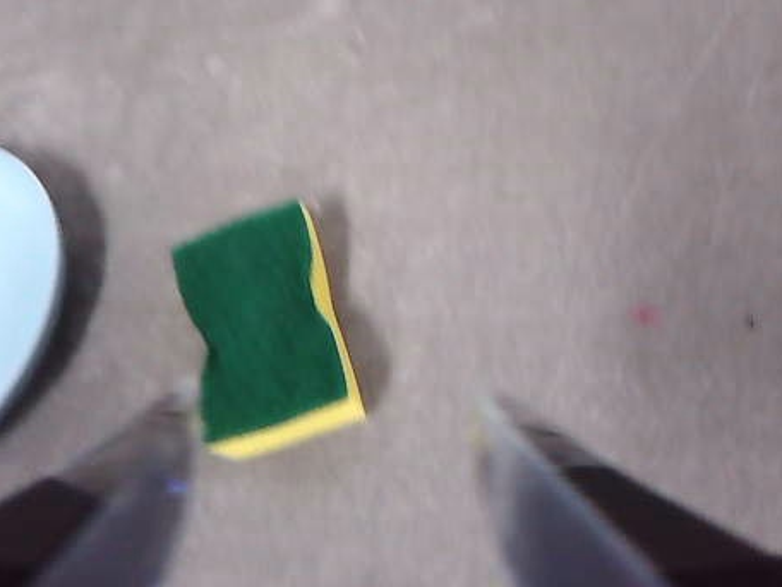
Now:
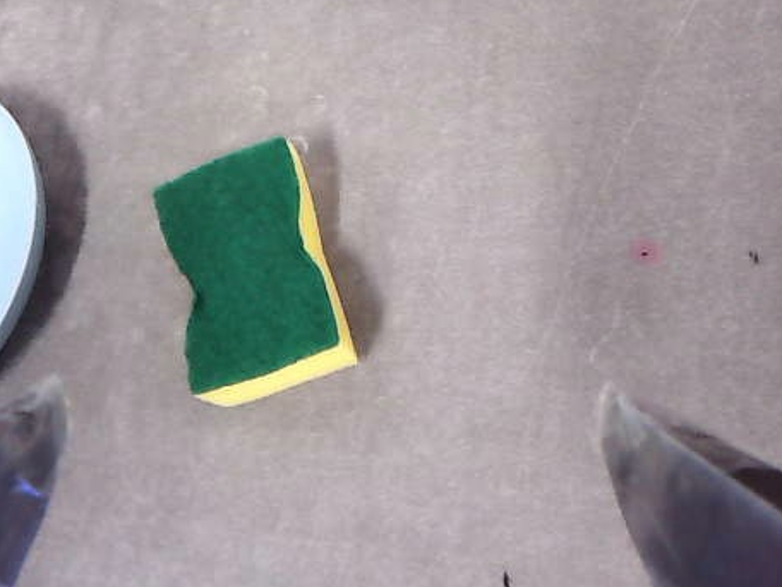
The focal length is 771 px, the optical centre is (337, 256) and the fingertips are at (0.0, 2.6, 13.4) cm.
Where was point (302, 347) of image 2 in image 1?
[312, 401]
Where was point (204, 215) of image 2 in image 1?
[220, 273]
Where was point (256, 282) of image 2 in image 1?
[268, 338]
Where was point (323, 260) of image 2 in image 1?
[333, 318]
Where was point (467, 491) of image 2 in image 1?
[472, 546]
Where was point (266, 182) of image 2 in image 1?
[281, 244]
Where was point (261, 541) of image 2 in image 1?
out of view
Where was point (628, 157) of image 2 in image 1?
[627, 225]
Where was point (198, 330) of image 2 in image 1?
[211, 384]
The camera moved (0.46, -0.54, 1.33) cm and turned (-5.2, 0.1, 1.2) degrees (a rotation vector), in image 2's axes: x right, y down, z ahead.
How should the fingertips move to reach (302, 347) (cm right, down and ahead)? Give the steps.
In image 1: (312, 401)
Lens distortion: small
With the camera's turn undone = (312, 401) rotated by (5.2, -0.1, -1.2) degrees = (313, 330)
Shift in y = 330 − 347 = -17 px
Pixels from centre = 330 − 256 = 74 px
Depth = (focal length × move down − pixels from centre × move ahead) ÷ shift = (771 × (-0.54) − 74 × 1.33) ÷ (-17) = (-416.34 − 98.42) ÷ (-17) = -514.76 ÷ (-17) = 30.3 cm
Right of the camera = (x − centre x) × depth ÷ focal length = (302 − 337) × 30.3 ÷ 771 = -1.4 cm
Down from the camera = (y − centre y) × depth ÷ focal length = (347 − 256) × 30.3 ÷ 771 = 3.6 cm
From the fingertips = (right, down, depth) − fingertips = (-1.4, 3.6, 30.3) − (0.0, 2.6, 13.4) = (-1.4, 1.0, 16.9) cm
Between the fingers? no
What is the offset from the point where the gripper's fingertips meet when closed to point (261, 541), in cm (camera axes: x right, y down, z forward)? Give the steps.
In image 1: out of view, so can't triangulate
Depth by eye ≈ 31.6 cm
Right of the camera = (x − centre x) × depth ÷ focal length = (261 − 337) × 31.6 ÷ 771 = -3.1 cm
Down from the camera = (y − centre y) × depth ÷ focal length = (541 − 256) × 31.6 ÷ 771 = 11.7 cm
From the fingertips = (right, down, depth) − fingertips = (-3.1, 11.7, 31.6) − (0.0, 2.6, 13.4) = (-3.1, 9.1, 18.2) cm
Between the fingers? no
